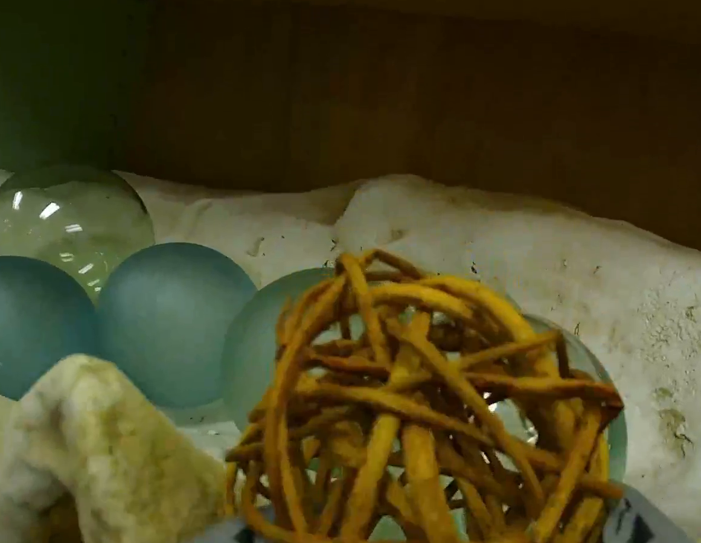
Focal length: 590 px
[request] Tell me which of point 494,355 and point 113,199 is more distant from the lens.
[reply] Point 113,199.
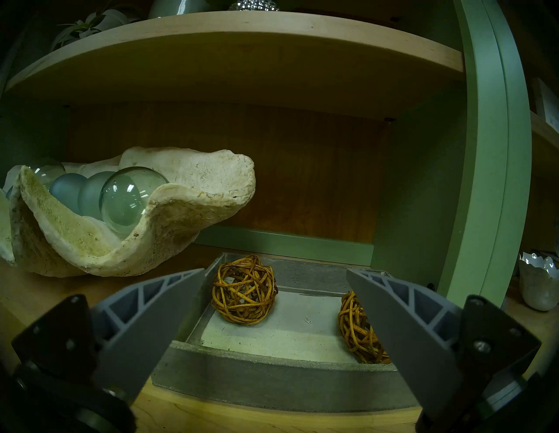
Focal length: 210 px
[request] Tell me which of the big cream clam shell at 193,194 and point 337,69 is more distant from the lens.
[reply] Point 337,69.
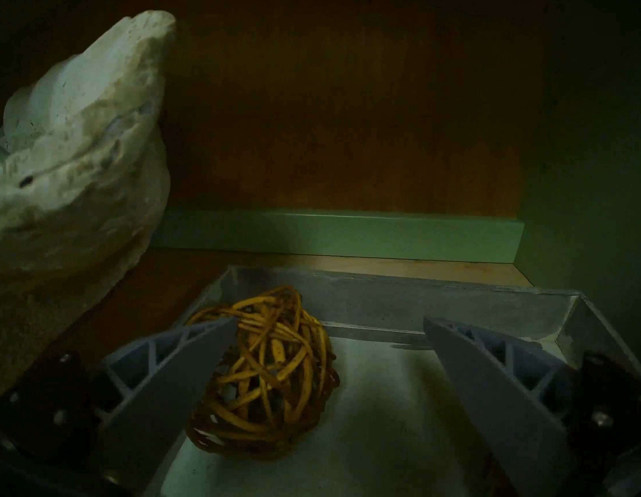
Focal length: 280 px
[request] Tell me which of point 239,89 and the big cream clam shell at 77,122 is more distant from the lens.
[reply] Point 239,89.
